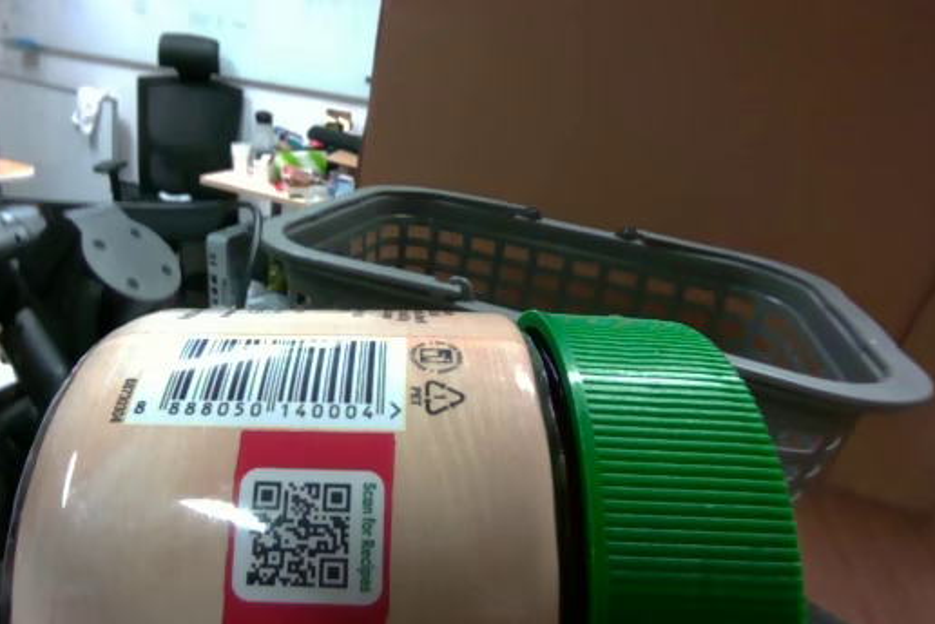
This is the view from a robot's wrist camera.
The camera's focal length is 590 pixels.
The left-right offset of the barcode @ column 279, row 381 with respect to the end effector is twelve millimetres to the left.
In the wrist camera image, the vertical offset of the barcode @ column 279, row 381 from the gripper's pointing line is thirty-five millimetres up.
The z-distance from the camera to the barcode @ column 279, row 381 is seventy-one millimetres.
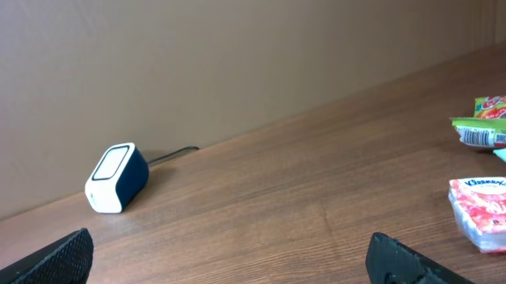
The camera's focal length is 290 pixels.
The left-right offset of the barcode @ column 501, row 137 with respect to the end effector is two hundred ninety millimetres to the right.
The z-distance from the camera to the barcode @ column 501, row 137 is three hundred four millimetres.
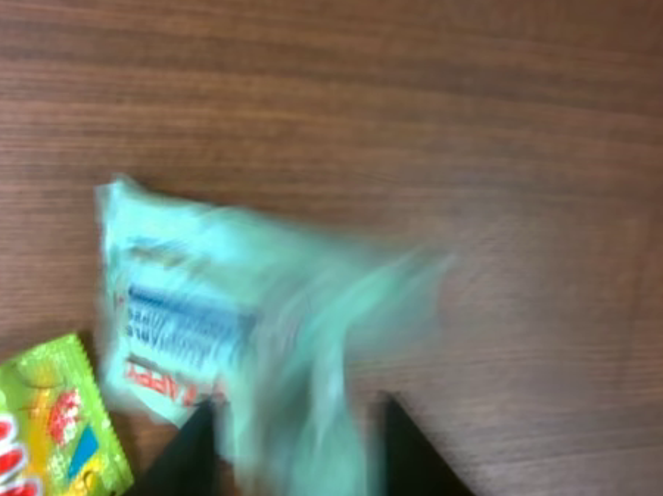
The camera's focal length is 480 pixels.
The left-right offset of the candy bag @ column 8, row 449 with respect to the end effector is one hundred three millimetres to the left.
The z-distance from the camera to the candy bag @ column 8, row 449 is one hundred sixty-four millimetres.
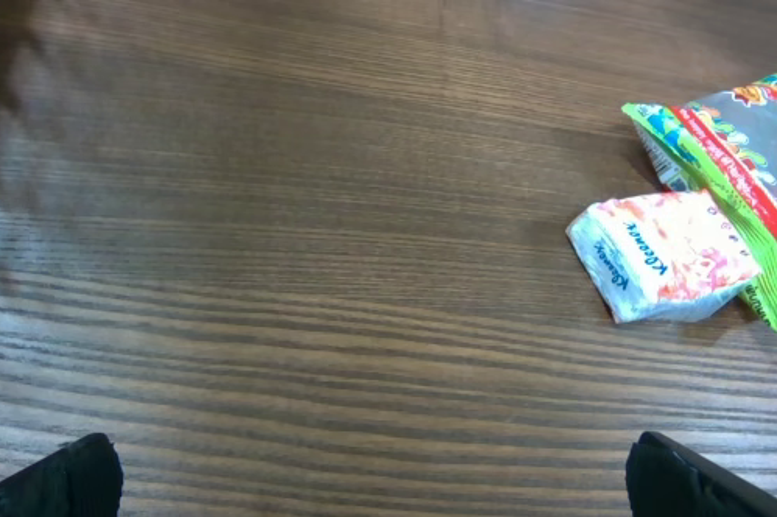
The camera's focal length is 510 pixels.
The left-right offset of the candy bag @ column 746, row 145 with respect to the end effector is one hundred eighty-five millimetres to the right.
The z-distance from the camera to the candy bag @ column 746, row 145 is two hundred fifty-three millimetres.
